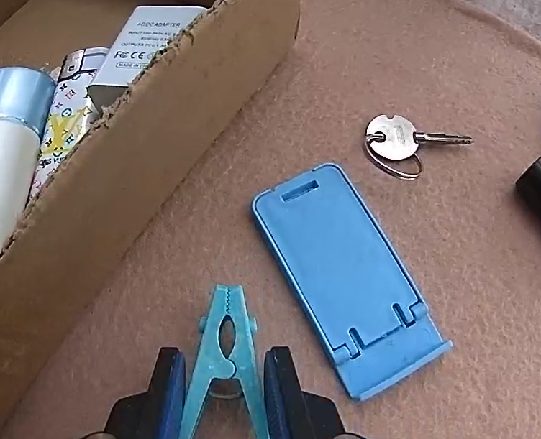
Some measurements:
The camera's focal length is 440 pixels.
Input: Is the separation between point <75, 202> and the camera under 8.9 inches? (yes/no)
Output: Yes
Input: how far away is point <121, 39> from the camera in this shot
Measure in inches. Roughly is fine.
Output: It's roughly 6 inches from the lens.
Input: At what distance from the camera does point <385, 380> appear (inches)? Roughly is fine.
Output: Approximately 5 inches.
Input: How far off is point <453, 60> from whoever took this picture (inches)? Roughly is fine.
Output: The camera is 8 inches from point <453, 60>.
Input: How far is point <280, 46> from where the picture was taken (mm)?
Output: Its depth is about 176 millimetres.
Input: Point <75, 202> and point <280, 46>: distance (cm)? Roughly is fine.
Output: The distance is about 11 centimetres.
